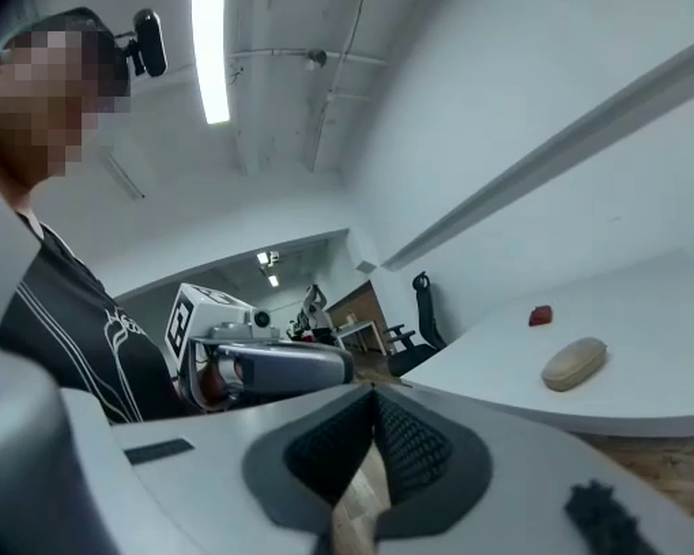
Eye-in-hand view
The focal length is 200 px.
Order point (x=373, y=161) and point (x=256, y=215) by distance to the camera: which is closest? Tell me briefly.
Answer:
Point (x=373, y=161) is nearer.
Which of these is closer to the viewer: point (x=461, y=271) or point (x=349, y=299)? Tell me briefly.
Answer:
Closer: point (x=461, y=271)
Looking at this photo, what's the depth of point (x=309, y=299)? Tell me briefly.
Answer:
The depth is 3.61 metres.
